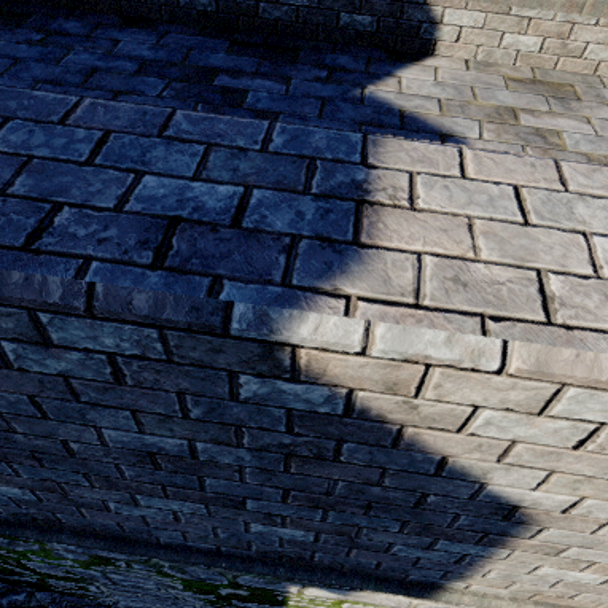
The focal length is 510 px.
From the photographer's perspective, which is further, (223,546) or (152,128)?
(223,546)

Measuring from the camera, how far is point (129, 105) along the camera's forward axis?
1.95 m

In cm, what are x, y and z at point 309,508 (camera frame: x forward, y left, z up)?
(249, -3, -93)

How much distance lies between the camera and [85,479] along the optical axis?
102 inches

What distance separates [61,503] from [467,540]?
213cm

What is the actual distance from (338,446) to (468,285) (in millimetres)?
799

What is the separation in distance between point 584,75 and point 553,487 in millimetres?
4121

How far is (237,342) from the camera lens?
4.80 ft

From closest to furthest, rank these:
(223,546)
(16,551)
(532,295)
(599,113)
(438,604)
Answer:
(532,295) → (223,546) → (599,113) → (438,604) → (16,551)

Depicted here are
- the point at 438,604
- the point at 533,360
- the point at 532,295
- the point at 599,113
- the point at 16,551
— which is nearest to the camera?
the point at 533,360

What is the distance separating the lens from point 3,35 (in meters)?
4.29

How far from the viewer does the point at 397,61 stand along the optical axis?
14.5 ft

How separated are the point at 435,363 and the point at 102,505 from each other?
2.23 metres

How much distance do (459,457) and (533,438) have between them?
0.94 ft

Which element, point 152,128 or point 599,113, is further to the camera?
point 599,113

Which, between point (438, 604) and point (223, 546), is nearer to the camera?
point (223, 546)

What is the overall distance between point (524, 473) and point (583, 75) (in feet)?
13.6

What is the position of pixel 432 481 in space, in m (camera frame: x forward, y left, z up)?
(2.05, -0.50, -0.67)

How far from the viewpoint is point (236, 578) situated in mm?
6362

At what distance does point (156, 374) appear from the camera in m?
1.68

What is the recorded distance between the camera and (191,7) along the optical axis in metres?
4.53

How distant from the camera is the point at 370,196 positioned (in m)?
1.69

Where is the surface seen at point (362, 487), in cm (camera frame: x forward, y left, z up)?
(220, -25, -74)
